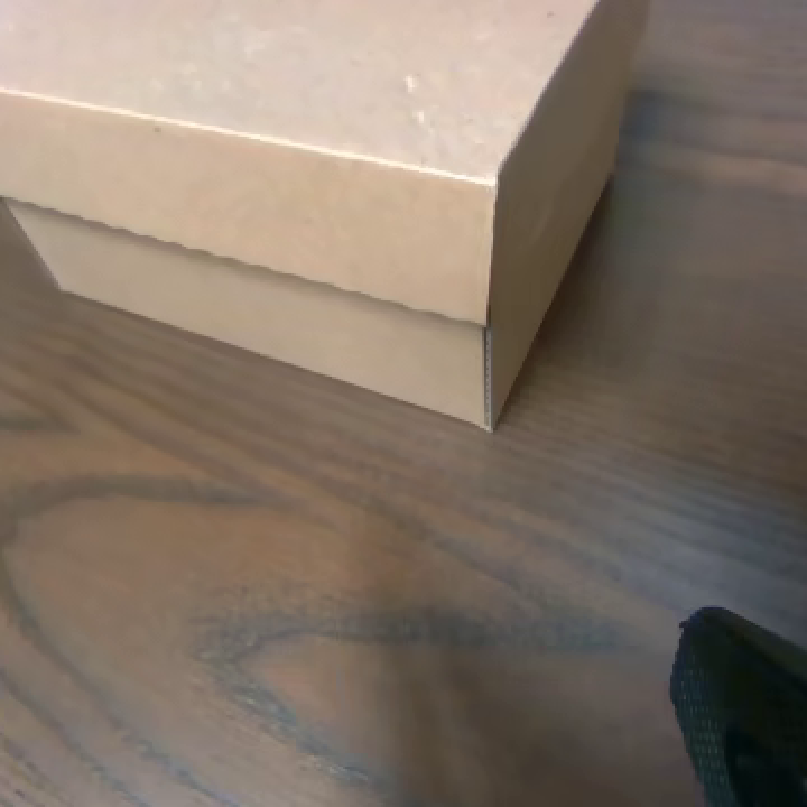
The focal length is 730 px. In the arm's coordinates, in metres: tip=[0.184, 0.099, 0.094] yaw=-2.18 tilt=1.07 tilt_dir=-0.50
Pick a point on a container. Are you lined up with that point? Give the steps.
Container: at (285, 155)
Spot straight below the gripper: (410, 791)
Error right in the picture ~ -0.011 m
Error up in the picture ~ 0.117 m
Picture right, in the arm's axes = (cos(yaw), sin(yaw)) = (cos(-2.18), sin(-2.18)) = (-0.572, -0.820)
Picture up, in the arm's axes = (-sin(yaw), cos(yaw)) = (0.820, -0.572)
Move = error right * picture right + error up * picture up = -0.011 * (-0.572, -0.820) + 0.117 * (0.820, -0.572) = (0.102, -0.058) m
New position = tip + move = (0.184, 0.099) + (0.102, -0.058) = (0.286, 0.041) m
Distance to move = sqrt(0.102**2 + (-0.058)**2) = 0.117 m
Lined up (within 0.02 m)? 0.117 >= 0.02, so no
